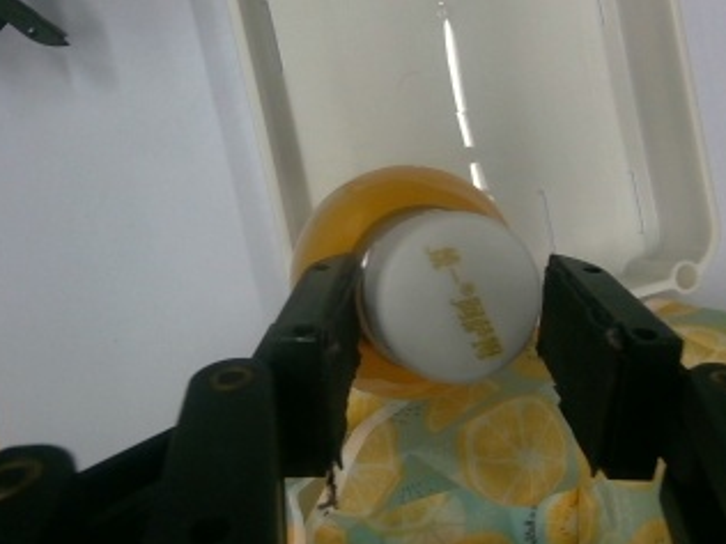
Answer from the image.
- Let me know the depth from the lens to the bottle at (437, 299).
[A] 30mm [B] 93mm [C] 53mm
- [B] 93mm
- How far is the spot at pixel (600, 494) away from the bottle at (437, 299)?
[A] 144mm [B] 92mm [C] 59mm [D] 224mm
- [D] 224mm
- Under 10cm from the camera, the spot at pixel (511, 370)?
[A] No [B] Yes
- [A] No
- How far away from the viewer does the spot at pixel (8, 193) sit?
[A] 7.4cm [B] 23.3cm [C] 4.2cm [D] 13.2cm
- [B] 23.3cm
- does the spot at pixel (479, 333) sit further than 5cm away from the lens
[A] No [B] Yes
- [B] Yes
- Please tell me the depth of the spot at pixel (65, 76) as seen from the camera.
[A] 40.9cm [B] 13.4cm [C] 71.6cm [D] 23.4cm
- [D] 23.4cm
